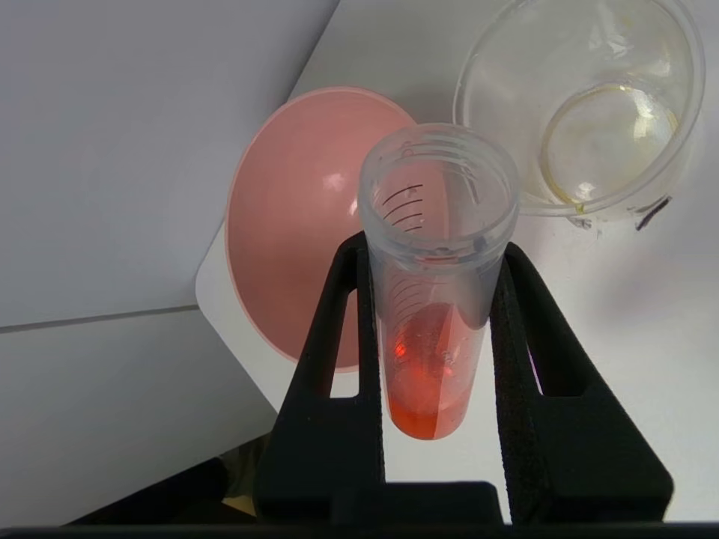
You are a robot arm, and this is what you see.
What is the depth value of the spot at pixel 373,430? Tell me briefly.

Close to 74 millimetres.

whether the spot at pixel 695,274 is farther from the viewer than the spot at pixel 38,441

no

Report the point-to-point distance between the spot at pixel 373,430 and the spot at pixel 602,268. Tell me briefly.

That's roughly 218 millimetres.

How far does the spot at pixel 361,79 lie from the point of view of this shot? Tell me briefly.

It's roughly 331 millimetres from the lens.

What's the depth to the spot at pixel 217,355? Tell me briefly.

Maybe 568 millimetres.

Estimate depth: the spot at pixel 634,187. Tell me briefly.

Maybe 214 millimetres.

